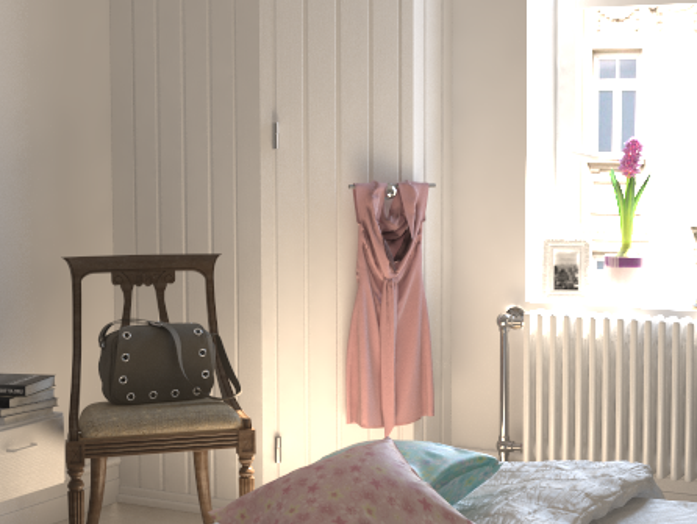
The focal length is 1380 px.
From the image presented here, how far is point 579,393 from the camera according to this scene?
452cm

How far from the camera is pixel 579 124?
4890 millimetres

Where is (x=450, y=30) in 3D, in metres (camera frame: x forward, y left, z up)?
(4.84, -0.36, 0.81)

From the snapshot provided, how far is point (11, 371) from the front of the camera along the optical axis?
4480 mm

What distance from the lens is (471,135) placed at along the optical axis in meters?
4.84

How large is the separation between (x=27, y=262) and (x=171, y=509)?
973mm

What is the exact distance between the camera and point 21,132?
14.7ft

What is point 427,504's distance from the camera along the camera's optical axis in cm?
243

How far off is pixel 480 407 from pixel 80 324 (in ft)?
4.73

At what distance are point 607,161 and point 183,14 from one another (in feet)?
5.06

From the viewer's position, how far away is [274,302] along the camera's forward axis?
180 inches

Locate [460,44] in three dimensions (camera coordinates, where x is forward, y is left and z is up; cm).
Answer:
(483, -39, 76)

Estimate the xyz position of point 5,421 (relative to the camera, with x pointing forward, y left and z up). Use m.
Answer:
(4.03, 0.96, -0.45)

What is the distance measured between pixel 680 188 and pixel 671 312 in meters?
0.42

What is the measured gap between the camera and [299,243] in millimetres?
4571

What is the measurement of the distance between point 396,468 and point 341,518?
17 cm

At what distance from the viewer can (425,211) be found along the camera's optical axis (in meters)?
4.73

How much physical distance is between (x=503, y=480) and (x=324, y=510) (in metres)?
0.67
